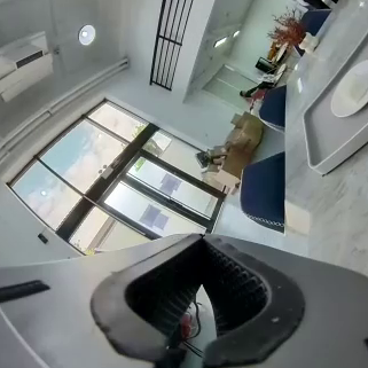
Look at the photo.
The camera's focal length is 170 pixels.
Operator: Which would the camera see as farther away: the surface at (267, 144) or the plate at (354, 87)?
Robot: the surface at (267, 144)
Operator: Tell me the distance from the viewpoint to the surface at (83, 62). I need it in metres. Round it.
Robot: 3.82 m
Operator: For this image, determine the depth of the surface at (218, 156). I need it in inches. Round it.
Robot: 145 in
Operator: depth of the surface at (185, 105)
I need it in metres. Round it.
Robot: 4.67 m
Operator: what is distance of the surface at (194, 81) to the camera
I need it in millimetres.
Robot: 4760 mm
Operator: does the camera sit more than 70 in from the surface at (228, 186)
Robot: yes
